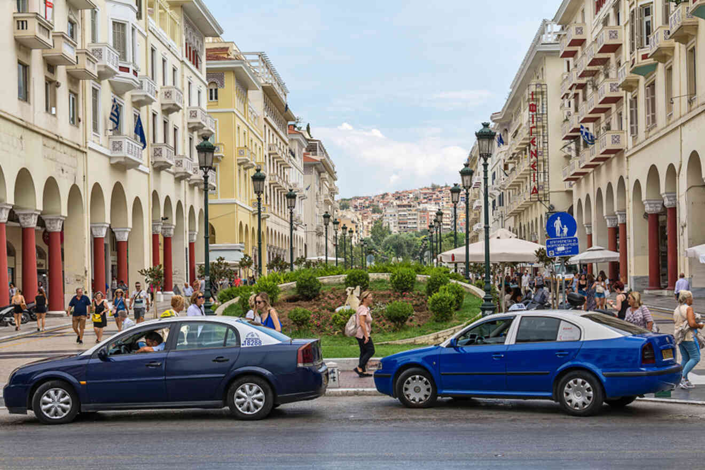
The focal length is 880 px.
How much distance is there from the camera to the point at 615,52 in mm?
47375

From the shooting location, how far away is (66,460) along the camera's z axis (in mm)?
9086

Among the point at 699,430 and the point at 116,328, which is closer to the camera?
the point at 699,430

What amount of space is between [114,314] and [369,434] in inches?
821

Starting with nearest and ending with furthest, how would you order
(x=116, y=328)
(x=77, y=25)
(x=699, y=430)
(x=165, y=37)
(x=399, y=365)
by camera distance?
1. (x=699, y=430)
2. (x=399, y=365)
3. (x=116, y=328)
4. (x=77, y=25)
5. (x=165, y=37)

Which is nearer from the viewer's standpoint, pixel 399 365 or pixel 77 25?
pixel 399 365

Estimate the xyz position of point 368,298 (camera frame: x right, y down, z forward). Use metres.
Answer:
(0.29, 1.12, 15.49)

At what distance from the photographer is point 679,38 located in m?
34.5

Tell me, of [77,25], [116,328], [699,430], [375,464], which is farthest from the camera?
[77,25]

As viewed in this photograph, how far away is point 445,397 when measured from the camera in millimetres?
13703

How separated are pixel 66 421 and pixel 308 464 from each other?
4586 millimetres

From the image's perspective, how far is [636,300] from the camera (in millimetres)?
14438

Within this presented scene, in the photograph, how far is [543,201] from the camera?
65688mm

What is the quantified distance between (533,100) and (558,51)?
4.22 metres

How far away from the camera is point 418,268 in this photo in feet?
102

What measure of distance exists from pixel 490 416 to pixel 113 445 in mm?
4904

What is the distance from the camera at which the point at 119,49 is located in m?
41.2

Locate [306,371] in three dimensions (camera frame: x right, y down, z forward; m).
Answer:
(-0.60, 1.79, 11.52)

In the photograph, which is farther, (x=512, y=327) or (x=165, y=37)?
(x=165, y=37)

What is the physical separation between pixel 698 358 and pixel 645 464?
19.6 feet

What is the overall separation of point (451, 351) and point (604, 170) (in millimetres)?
40723

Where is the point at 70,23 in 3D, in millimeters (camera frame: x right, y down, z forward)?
(-11438, -8575, 35719)

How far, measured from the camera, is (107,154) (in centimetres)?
3944
